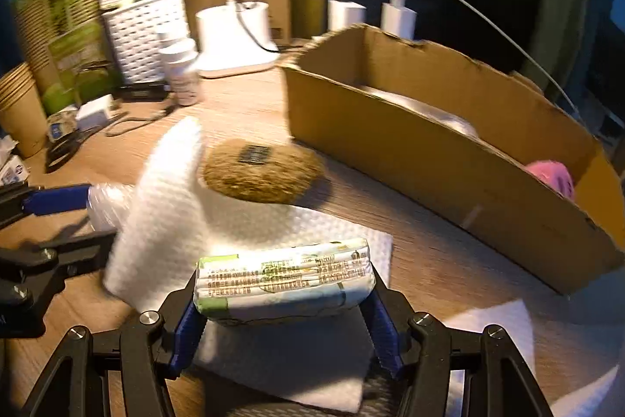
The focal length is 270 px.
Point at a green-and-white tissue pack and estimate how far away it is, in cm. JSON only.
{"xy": [284, 281], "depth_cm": 8.7}
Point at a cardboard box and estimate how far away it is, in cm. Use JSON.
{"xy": [442, 172], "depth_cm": 12.6}
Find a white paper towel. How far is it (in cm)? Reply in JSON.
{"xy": [167, 215], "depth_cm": 11.5}
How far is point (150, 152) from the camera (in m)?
0.210
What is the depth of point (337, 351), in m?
0.104
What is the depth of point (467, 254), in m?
0.134
